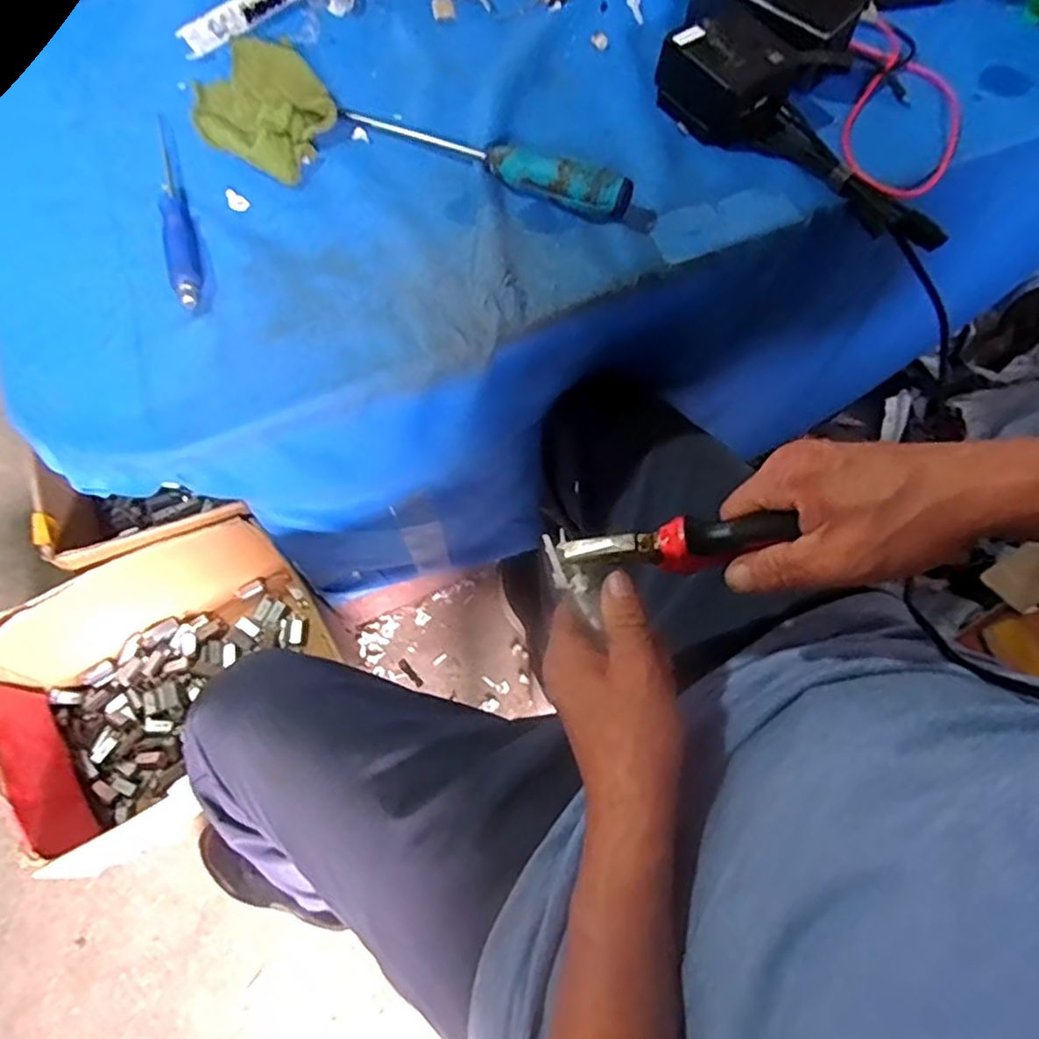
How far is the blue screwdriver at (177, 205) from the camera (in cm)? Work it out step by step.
Opposite edges: (162, 121), (192, 313)
True size parallel to the image plane ≈ 13.3 cm
Size in the image = sqrt((192 - 162)^2 + (313 - 121)^2) = 194 px
Focal length ≈ 680 px
Depth = focal length * true size / size in the image = 680 * 13.3 / 194 = 46.6 cm
